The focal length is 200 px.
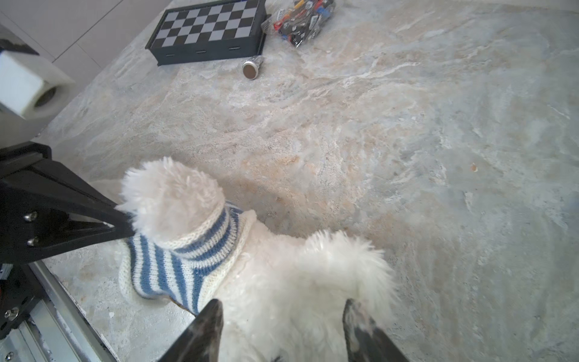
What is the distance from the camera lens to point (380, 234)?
0.785 feet

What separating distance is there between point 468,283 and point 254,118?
1.113 feet

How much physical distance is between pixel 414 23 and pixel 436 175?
280 millimetres

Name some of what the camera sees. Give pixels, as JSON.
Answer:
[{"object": "bear", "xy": [298, 275]}]

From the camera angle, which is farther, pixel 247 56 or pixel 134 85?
pixel 134 85

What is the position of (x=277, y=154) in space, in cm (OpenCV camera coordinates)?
(-0.3, -5.6, 30.9)

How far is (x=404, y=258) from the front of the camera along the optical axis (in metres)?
0.23

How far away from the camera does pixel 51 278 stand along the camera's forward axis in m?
0.31

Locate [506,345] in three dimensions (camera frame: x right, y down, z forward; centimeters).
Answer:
(20.6, 12.6, 18.4)

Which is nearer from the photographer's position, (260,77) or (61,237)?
(61,237)

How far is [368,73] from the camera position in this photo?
333 millimetres

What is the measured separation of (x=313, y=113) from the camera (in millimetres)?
325

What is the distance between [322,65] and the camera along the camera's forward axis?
361 millimetres

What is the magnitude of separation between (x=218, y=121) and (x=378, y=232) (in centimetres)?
30.3

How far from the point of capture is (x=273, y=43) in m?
0.41

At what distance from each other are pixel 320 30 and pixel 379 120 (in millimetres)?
230

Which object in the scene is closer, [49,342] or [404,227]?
[404,227]

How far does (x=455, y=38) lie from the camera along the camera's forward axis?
32.5 centimetres
